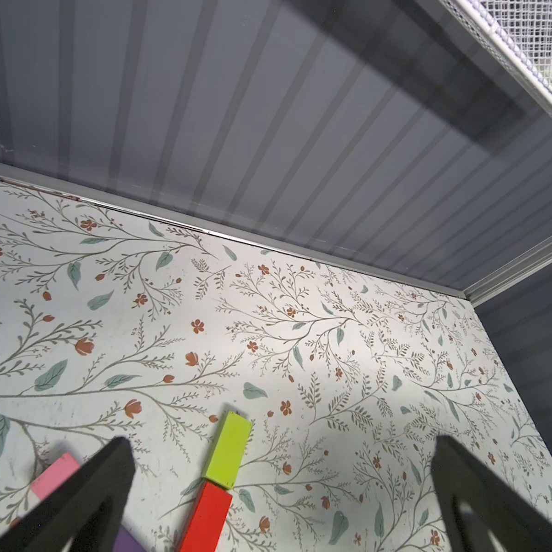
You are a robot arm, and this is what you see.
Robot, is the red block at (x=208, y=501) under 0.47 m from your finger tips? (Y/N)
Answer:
Y
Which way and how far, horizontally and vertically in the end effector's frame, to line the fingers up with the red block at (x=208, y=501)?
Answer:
left: 0.063 m, then down: 0.202 m
